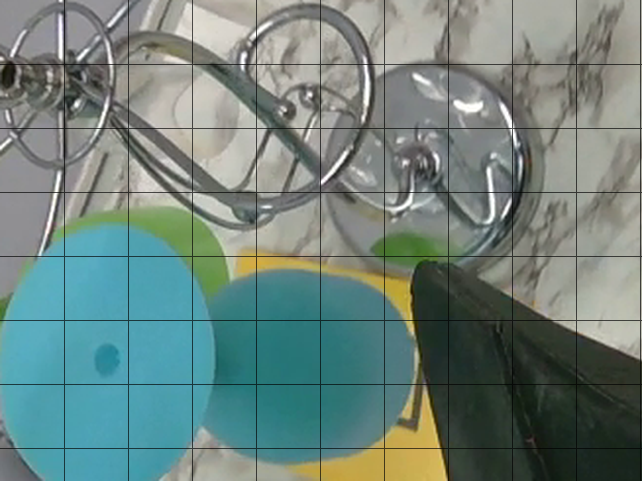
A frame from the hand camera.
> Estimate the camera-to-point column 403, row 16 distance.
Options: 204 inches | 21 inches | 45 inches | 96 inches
21 inches
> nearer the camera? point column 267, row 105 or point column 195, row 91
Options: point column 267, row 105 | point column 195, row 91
point column 267, row 105
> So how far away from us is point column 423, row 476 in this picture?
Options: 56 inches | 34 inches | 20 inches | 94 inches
20 inches
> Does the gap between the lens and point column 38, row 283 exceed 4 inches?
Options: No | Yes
Yes
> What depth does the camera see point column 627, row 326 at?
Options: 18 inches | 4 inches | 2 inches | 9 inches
18 inches
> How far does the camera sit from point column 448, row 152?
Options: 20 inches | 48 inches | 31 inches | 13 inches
20 inches
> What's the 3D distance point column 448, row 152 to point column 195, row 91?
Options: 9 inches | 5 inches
9 inches
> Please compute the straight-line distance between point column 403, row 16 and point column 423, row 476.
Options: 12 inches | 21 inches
12 inches
